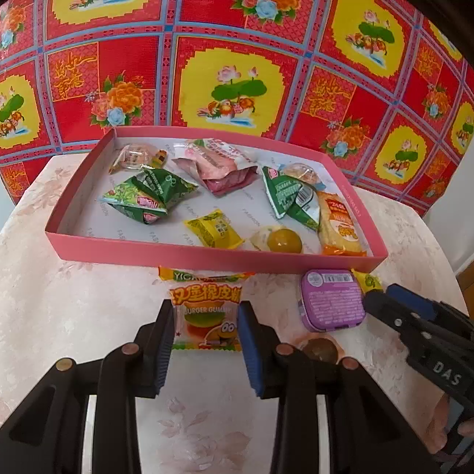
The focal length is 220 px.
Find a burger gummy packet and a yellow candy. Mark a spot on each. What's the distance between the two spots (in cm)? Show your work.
Burger gummy packet: pixel (206, 303), depth ≈ 11.1 cm
Yellow candy: pixel (214, 231), depth ≈ 15.5 cm
Offset across the image ≈ 4.0 cm
Depth offset = 15.5 − 11.1 = 4.4 cm
Total distance = √(offset across the image² + depth offset²) = √(4.0² + 4.4²) = 5.9 cm
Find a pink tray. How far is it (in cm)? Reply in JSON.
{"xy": [70, 247], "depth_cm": 13.2}
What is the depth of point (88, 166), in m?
0.180
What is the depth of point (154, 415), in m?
0.096
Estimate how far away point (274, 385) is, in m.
0.061
